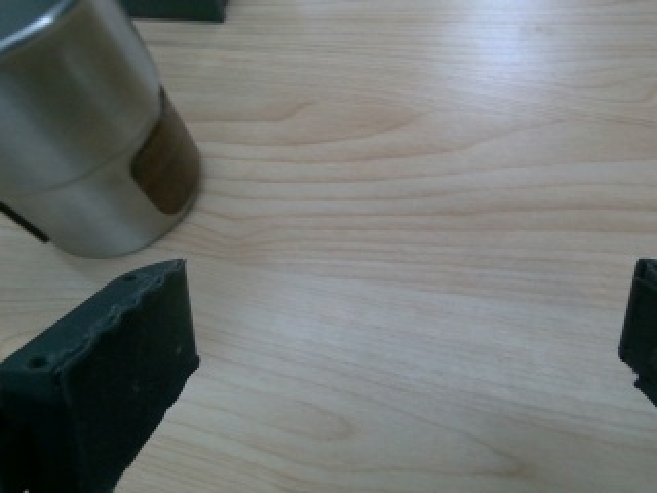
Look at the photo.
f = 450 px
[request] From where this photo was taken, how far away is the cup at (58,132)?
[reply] 124 millimeters
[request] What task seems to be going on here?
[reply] Possibly reaching for the metallic container, though it's not certain.
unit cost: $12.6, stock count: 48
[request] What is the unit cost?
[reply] $12.6
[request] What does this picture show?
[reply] A light wood-grain surface with a silver metallic cylindrical object at the upper left, a bit of a dark object at the top edge, and dark gripper fingers on either side.
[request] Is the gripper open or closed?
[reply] The gripper is open.
